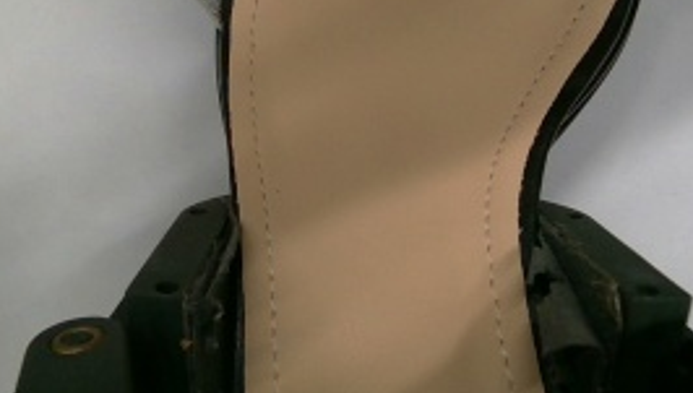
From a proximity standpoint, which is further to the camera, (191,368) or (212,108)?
(212,108)

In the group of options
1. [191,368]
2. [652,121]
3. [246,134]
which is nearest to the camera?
[191,368]

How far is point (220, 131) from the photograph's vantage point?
133mm

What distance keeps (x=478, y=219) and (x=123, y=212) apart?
0.085 meters

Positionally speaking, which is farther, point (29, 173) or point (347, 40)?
point (29, 173)

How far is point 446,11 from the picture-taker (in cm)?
9.5

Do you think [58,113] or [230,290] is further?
[58,113]

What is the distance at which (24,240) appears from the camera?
129 millimetres

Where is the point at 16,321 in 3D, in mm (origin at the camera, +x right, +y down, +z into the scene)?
(-75, 28, 126)

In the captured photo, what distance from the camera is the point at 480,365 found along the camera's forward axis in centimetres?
7.6

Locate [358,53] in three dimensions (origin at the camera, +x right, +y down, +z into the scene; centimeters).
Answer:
(0.2, -2.4, 9.4)

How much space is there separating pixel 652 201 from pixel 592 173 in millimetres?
14

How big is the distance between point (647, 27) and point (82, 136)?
137 mm

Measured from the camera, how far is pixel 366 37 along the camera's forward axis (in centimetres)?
9.4

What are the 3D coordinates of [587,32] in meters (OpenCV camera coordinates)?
(0.039, -0.027, 0.093)

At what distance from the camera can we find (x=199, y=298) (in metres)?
0.072

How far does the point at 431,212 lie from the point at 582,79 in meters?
0.033

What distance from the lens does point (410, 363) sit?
0.077m

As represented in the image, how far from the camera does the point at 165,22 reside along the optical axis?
14.0 centimetres

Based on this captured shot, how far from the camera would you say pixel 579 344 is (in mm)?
72

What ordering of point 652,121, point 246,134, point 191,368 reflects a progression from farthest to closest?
1. point 652,121
2. point 246,134
3. point 191,368

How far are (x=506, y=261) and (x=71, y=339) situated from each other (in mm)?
58

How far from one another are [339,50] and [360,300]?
0.041 meters
